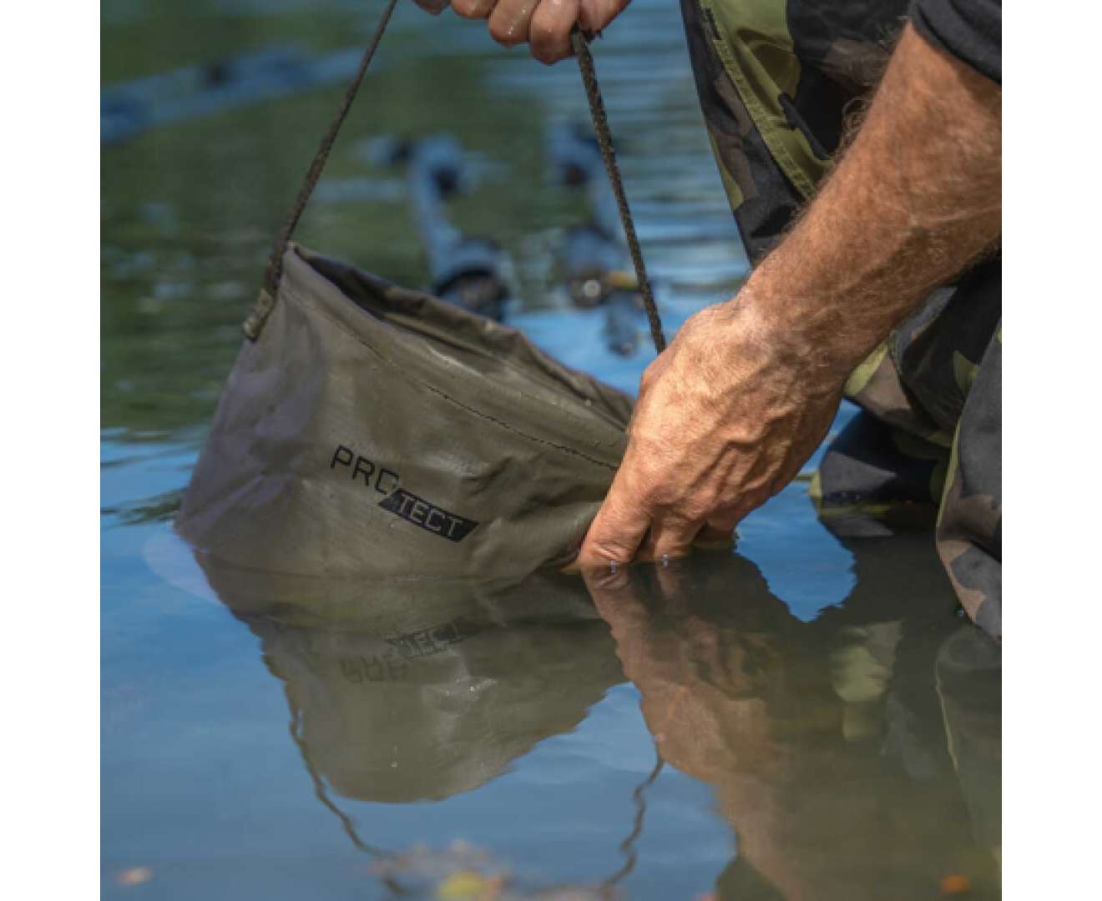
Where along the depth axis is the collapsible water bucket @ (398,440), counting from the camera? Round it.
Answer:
0.91 meters
